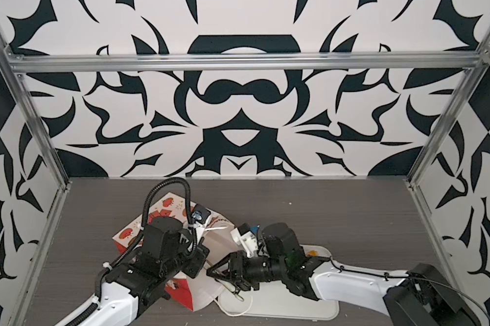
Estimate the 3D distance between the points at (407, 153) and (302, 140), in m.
0.343
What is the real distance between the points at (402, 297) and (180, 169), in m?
0.883
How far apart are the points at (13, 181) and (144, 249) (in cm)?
59.1
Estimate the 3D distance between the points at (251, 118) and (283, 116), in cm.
9.4
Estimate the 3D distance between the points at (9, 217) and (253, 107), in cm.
73.8
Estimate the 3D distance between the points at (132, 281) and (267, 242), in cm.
28.4
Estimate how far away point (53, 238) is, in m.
1.118
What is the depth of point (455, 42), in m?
0.937
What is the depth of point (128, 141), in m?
1.150
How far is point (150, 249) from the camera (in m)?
0.628
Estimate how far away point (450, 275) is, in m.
1.049
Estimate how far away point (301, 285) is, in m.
0.701
